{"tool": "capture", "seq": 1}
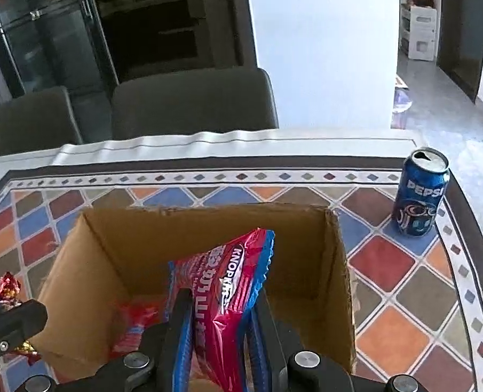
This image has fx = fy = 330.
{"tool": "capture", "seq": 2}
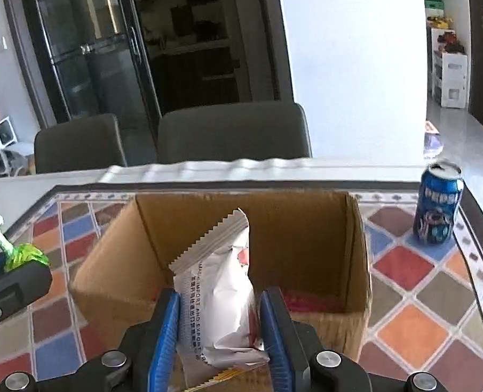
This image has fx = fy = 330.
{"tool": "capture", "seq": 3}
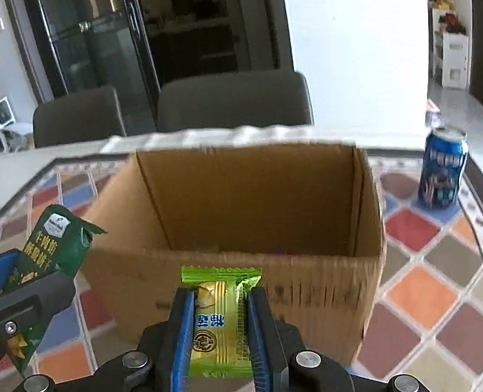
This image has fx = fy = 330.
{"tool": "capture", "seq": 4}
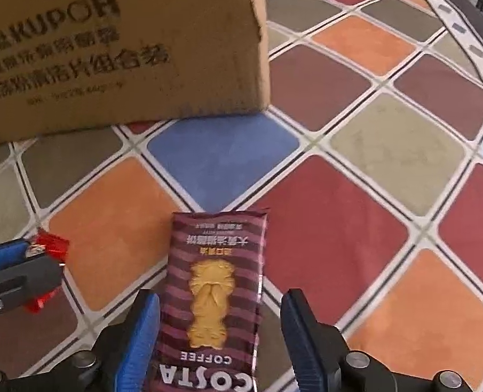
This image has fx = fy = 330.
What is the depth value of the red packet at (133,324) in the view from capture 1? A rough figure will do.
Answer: 31 centimeters
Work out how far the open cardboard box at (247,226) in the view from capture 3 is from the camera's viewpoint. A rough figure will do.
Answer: 37 centimeters
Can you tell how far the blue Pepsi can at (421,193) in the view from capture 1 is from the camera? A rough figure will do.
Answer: 35 centimeters
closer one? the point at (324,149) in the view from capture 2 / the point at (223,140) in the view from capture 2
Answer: the point at (223,140) in the view from capture 2
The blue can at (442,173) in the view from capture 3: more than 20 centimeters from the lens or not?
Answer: yes
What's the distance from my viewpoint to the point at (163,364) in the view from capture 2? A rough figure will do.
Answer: 8 centimeters
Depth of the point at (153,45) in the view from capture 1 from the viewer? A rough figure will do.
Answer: 306 centimeters
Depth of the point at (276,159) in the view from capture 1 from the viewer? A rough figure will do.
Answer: 57 centimeters
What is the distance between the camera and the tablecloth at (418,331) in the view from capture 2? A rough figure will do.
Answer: 31 centimeters
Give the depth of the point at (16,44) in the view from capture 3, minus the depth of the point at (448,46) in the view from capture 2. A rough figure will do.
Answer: -117 centimeters
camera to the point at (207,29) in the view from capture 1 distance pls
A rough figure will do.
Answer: 143 centimeters
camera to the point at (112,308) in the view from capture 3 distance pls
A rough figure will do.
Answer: 27 centimeters
